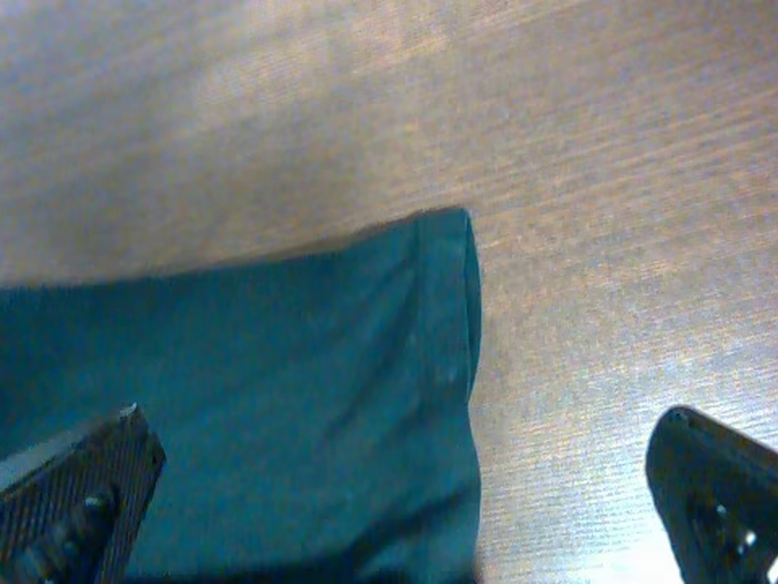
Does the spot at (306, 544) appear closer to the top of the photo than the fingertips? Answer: No.
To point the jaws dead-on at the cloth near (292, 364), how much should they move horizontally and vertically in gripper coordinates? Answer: Left 55 mm and down 72 mm.
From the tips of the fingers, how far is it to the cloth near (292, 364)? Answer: 177 mm.
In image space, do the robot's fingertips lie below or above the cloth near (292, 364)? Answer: Below.
